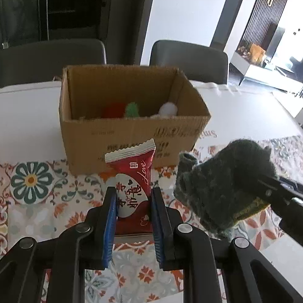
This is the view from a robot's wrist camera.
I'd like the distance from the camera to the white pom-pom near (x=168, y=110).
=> 39.5 cm
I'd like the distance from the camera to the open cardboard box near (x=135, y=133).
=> 27.5 cm
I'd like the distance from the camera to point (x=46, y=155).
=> 34.9 cm
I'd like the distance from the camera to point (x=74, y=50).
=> 47.6 cm
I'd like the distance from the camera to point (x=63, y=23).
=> 225.2 cm
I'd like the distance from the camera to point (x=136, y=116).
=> 38.9 cm
